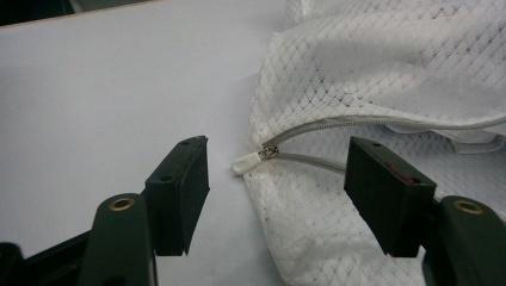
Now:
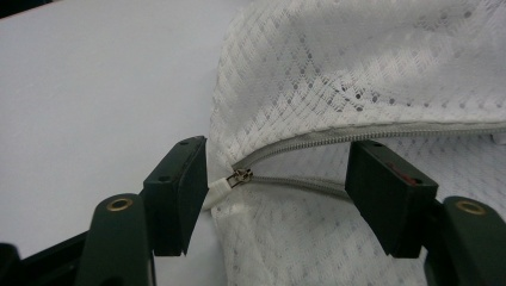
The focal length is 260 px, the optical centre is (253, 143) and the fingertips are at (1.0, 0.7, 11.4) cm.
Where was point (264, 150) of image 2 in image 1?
[290, 132]
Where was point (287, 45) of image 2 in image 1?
[313, 61]
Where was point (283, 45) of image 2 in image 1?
[310, 61]
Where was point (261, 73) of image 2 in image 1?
[293, 78]
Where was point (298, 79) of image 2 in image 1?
[318, 86]
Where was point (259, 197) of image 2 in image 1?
[281, 169]
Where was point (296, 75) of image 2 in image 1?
[317, 83]
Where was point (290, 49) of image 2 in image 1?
[315, 64]
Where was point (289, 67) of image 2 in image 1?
[312, 77]
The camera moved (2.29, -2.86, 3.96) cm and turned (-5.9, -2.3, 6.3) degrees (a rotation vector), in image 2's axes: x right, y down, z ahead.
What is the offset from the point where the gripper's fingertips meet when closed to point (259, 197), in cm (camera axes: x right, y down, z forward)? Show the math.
Match in image 1: (281, 169)
Lens distortion: small
Without the rotation = (281, 169) rotated by (5.9, 2.3, -6.3) degrees = (293, 138)
Disparity in y = 138 - 197 = -59 px
Pixels from centre = 138 - 143 = -5 px
Depth = (focal length * move down - pixels from centre * move ahead) / disparity = (260 * (-2.86) - (-5) * 3.96) / (-59) = (-743.6 - (-19.8)) / (-59) = -723.8 / (-59) = 12.3 cm
Right of the camera = (x - centre x) * depth / focal length = (259 - 253) * 12.3 / 260 = 0.3 cm
Down from the camera = (y - centre y) * depth / focal length = (197 - 143) * 12.3 / 260 = 2.6 cm
From the fingertips = (right, down, depth) - fingertips = (0.3, 2.6, 12.3) - (1.0, 0.7, 11.4) = (-0.7, 1.9, 0.9) cm
If I closed now, would that point be between the fingertips? no
